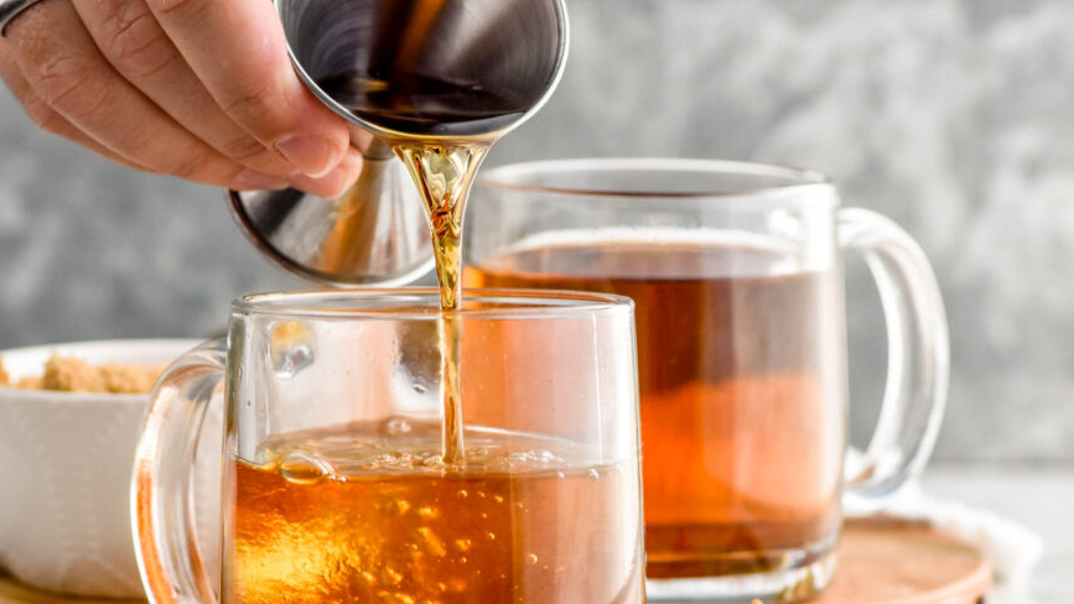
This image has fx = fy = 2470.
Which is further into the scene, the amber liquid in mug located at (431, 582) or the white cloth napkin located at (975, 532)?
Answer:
The white cloth napkin
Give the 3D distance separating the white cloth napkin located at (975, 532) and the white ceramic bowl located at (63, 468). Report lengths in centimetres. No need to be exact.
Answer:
25cm
